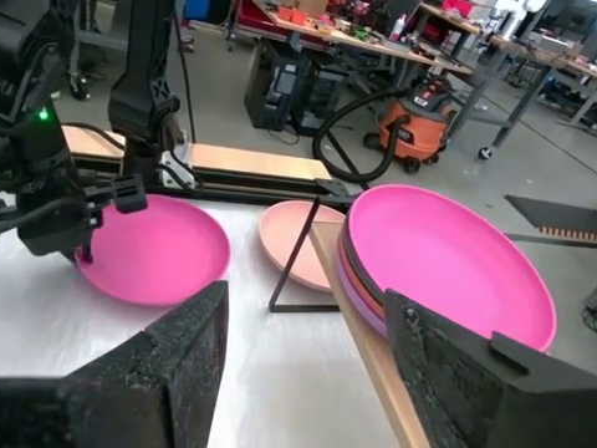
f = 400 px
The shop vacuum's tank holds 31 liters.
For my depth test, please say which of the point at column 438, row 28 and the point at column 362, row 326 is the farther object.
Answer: point at column 438, row 28
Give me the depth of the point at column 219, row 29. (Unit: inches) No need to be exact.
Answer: 154
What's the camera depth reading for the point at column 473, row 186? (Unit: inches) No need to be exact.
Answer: 121
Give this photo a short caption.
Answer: Robot grippers and colorful plates in a lab
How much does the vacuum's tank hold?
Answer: 31 liters
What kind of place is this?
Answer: A workshop or robotics lab
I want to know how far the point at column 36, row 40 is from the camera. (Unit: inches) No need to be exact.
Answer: 11
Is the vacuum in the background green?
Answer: No, it's orange and black
